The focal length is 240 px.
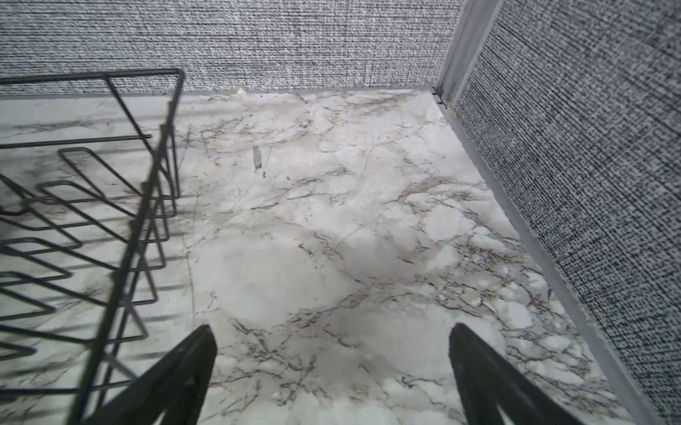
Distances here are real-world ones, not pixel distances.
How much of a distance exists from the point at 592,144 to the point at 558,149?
3.4 cm

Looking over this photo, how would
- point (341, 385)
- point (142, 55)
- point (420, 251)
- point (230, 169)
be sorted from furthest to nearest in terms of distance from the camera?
point (142, 55) → point (230, 169) → point (420, 251) → point (341, 385)

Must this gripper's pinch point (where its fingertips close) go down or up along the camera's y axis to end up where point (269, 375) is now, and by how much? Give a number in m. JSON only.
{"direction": "down", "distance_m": 0.071}

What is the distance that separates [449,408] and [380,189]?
196 mm

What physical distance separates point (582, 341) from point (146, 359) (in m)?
0.356

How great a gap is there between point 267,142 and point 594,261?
403mm

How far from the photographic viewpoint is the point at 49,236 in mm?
236

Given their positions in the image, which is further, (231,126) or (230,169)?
(231,126)

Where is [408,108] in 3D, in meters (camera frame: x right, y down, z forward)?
(0.128, -0.146, 0.388)

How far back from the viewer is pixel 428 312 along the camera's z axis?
0.210 m

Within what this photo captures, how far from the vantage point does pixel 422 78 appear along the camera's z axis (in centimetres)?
45.9

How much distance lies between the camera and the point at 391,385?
0.179m

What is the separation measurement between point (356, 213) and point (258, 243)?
11.0cm

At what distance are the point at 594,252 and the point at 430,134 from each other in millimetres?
221

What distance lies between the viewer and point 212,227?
250mm

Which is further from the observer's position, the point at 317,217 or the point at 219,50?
the point at 219,50

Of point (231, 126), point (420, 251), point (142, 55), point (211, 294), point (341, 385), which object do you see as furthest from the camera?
point (142, 55)

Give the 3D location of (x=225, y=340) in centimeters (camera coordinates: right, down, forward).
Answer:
(-8.5, 10.4, 19.2)

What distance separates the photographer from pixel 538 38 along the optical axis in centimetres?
29.9

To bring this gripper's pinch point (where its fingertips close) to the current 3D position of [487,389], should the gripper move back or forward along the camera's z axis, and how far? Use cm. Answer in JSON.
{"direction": "back", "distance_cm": 2.0}

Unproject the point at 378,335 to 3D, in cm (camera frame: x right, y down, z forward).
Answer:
(4.0, 10.3, 19.8)

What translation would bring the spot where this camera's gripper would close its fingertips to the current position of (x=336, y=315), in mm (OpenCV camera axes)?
(7, 40, 112)

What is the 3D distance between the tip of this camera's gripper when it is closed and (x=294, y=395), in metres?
0.116

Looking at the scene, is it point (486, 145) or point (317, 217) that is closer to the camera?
point (317, 217)

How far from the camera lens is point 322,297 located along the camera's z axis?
0.701 feet

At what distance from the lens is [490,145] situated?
0.387 meters

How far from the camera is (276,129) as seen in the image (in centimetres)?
34.6
